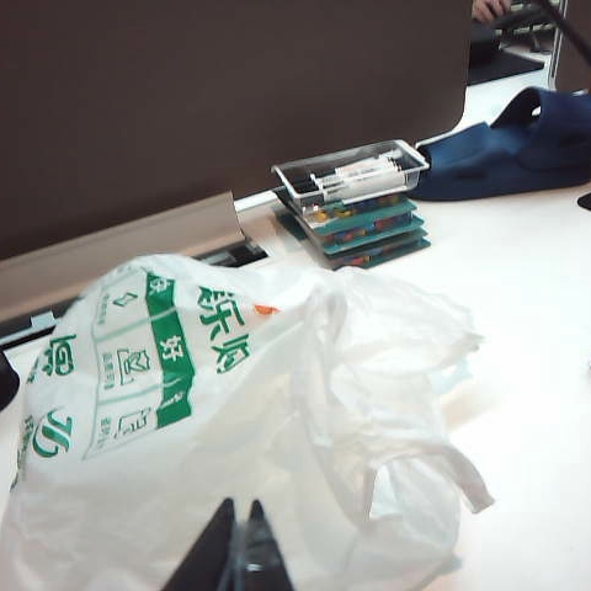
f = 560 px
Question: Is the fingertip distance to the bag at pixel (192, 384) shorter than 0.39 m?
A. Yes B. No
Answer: A

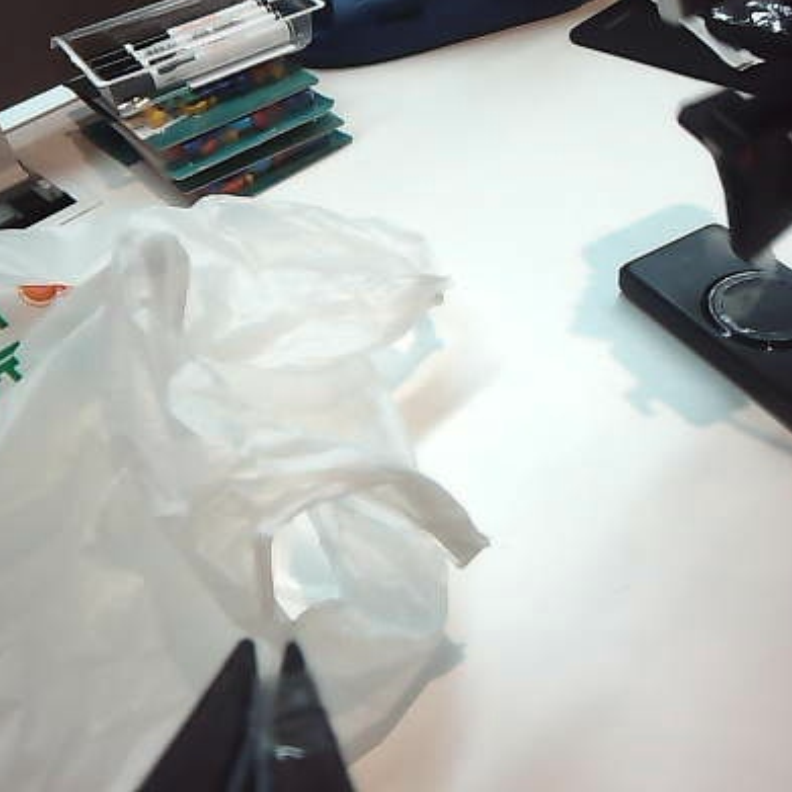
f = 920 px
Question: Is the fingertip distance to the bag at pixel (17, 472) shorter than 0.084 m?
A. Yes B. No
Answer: B

